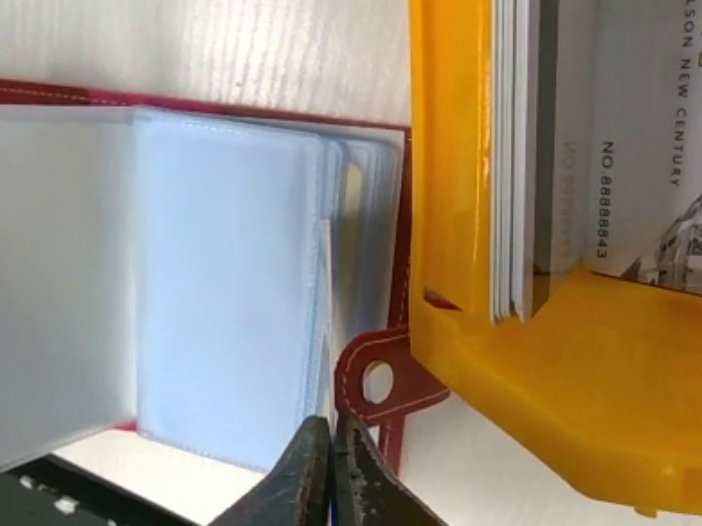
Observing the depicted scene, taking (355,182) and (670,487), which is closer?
(670,487)

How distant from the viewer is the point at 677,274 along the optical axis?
0.140 metres

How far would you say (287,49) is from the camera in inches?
7.20

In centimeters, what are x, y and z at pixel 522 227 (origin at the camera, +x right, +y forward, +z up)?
(2.7, 11.4, 0.5)

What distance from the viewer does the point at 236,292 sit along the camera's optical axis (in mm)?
193

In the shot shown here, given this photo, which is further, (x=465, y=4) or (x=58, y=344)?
(x=58, y=344)

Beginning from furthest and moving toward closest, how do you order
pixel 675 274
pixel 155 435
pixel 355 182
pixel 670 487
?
pixel 155 435 → pixel 355 182 → pixel 675 274 → pixel 670 487

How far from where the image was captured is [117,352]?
21.0 cm

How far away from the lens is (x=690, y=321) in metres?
0.129

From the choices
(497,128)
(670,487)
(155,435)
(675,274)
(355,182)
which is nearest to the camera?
(670,487)

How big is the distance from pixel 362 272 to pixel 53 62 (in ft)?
0.368

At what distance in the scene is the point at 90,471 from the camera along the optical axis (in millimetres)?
248

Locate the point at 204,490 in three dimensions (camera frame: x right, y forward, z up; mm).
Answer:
(-49, 228, -75)

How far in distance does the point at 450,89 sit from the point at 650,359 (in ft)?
0.199

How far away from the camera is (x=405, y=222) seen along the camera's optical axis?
17.6cm

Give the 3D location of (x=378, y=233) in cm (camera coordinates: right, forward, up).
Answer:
(0.7, 17.8, 0.7)

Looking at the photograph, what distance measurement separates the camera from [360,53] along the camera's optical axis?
17.6cm

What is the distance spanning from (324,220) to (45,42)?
0.335 ft

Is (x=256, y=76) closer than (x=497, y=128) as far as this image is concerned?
No

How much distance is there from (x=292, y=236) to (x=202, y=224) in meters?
0.027

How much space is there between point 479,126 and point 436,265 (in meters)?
0.032

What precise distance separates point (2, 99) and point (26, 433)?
0.101 metres

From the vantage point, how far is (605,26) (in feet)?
0.477
